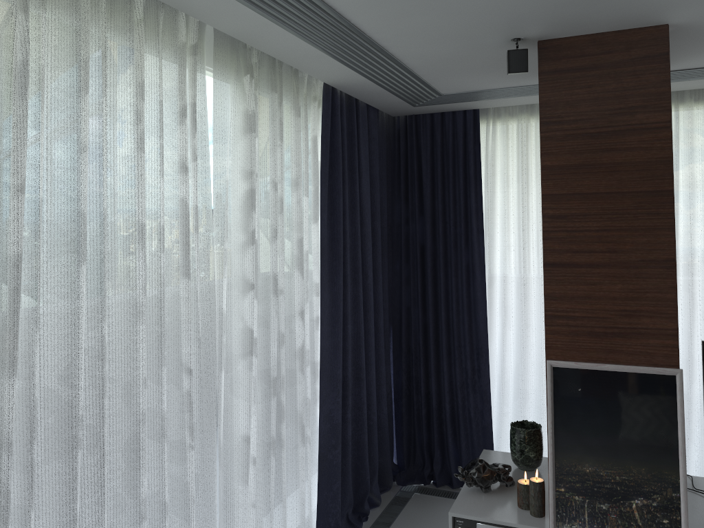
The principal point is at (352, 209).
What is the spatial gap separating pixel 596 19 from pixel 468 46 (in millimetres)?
535

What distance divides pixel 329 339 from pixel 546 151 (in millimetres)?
1560

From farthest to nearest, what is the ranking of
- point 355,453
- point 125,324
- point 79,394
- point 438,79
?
point 355,453, point 438,79, point 125,324, point 79,394

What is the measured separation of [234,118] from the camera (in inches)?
102

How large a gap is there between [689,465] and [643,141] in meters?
2.34

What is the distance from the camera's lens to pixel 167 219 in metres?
2.18

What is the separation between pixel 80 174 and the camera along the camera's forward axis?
1761 millimetres

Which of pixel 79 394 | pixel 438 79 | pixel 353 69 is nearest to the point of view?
pixel 79 394

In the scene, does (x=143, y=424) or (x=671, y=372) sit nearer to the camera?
(x=143, y=424)

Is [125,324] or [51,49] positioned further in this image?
[125,324]

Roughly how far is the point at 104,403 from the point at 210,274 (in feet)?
2.13

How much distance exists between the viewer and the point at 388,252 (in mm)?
4294

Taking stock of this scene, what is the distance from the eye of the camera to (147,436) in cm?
208

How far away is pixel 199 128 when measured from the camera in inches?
92.3

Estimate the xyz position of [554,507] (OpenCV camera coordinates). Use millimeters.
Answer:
(825, 1212, 2475)

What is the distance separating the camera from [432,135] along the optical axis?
4.24 m

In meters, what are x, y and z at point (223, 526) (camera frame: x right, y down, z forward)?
(-0.52, 1.28, 2.45)

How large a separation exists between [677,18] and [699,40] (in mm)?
388

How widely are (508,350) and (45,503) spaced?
3.06m

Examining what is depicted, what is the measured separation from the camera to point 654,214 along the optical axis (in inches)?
94.2

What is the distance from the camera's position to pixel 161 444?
6.85 feet

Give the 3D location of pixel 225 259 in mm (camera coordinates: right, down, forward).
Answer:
(-512, 202, 2466)
